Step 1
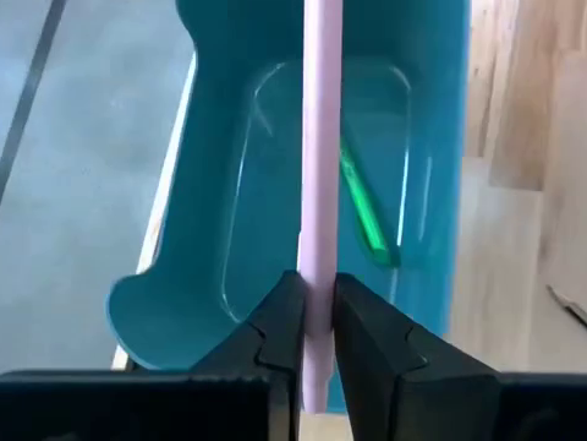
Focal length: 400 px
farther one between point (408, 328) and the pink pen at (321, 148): pink pen at (321, 148)
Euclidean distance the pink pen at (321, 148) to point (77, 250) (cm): 157
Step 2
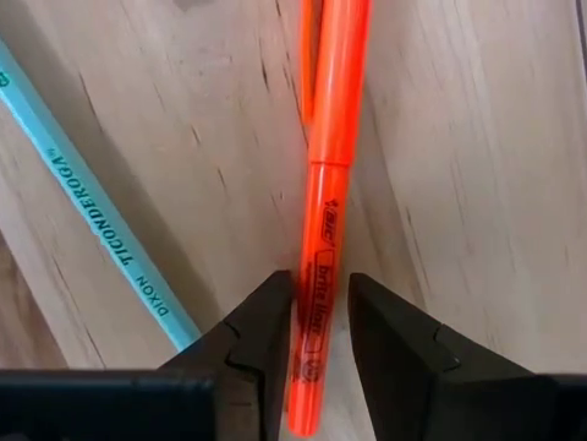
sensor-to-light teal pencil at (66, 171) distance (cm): 9
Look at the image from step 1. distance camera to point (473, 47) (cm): 32
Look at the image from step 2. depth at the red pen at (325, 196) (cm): 9
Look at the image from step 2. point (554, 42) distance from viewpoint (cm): 11
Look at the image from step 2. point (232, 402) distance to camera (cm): 4
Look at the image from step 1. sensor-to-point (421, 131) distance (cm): 31
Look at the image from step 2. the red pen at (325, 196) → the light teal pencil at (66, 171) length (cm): 6
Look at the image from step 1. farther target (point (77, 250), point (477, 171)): point (77, 250)
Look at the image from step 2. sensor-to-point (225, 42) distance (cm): 9
